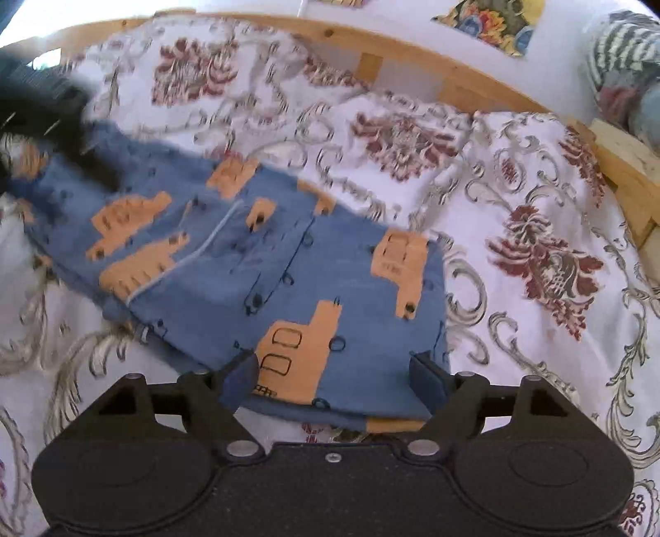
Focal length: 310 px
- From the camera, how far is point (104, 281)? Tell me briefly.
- 5.8 inches or so.
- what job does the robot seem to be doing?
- folding or handling clothing
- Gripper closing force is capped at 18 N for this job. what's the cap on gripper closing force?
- The closing force is capped at 18 N.
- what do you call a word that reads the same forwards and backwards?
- It's called a palindrome.
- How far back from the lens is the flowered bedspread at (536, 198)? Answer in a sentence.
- It's roughly 13.6 inches from the lens.
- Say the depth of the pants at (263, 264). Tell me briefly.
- Roughly 7.9 inches.
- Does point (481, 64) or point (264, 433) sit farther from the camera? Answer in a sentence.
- I think point (481, 64).
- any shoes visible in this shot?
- no, none visible
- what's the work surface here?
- a bed with a patterned cover
